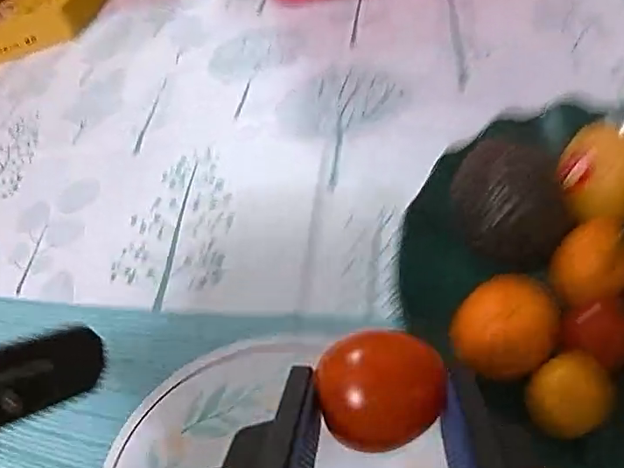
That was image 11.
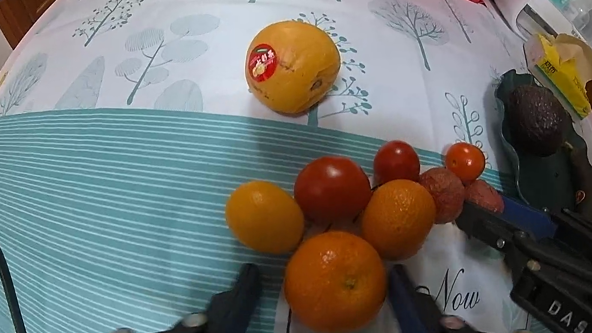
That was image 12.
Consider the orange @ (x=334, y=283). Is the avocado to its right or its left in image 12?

right

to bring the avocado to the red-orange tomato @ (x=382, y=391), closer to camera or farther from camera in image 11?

closer

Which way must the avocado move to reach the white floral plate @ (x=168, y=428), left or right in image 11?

left

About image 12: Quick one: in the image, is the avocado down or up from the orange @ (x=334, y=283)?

up

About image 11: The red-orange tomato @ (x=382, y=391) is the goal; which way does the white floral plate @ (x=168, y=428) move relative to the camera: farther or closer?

closer

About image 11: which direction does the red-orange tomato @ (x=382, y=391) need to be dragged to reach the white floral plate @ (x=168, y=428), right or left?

left

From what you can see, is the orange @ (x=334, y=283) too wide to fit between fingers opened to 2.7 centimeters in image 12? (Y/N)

Y

